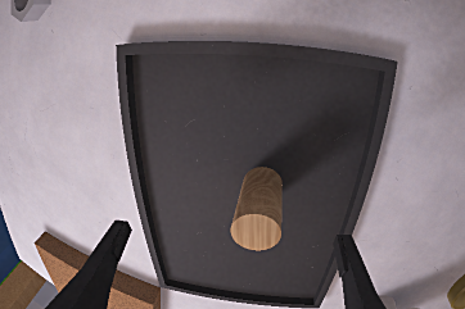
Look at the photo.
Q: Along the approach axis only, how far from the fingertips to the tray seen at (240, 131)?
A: Only counting the approach direction, the tray seen at (240, 131) is forward of the fingertip plane by 7.3 centimeters.
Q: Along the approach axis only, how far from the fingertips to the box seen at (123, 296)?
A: Only counting the approach direction, the box seen at (123, 296) is forward of the fingertip plane by 2.0 centimeters.
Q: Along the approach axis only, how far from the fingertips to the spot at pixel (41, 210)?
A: Only counting the approach direction, the spot at pixel (41, 210) is forward of the fingertip plane by 7.4 centimeters.
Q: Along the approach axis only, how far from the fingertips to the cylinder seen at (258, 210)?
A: Only counting the approach direction, the cylinder seen at (258, 210) is forward of the fingertip plane by 1.8 centimeters.
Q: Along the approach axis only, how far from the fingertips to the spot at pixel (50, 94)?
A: Only counting the approach direction, the spot at pixel (50, 94) is forward of the fingertip plane by 9.5 centimeters.
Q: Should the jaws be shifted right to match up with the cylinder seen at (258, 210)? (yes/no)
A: Yes.
